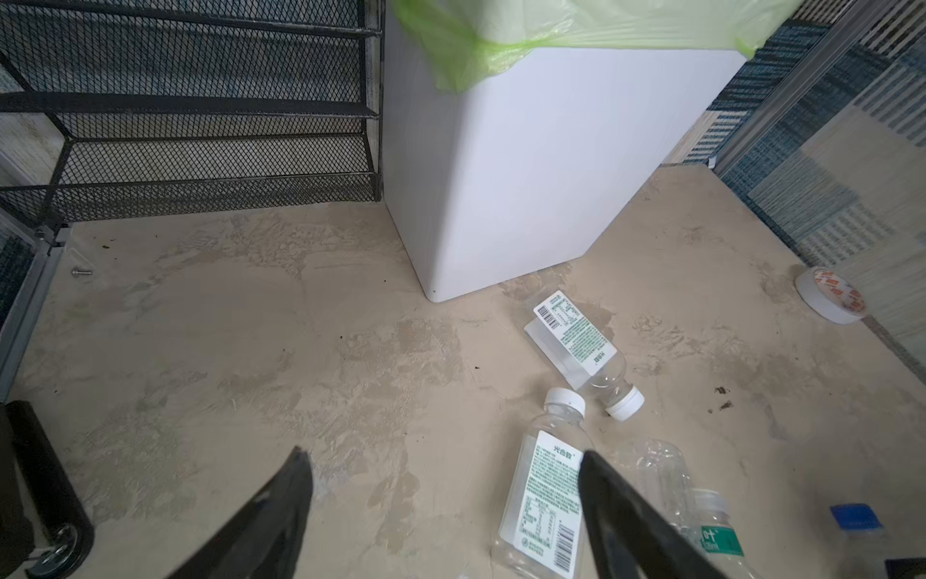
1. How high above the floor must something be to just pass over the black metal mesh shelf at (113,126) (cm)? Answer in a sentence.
The top of the black metal mesh shelf at (113,126) is 10.2 cm above the floor.
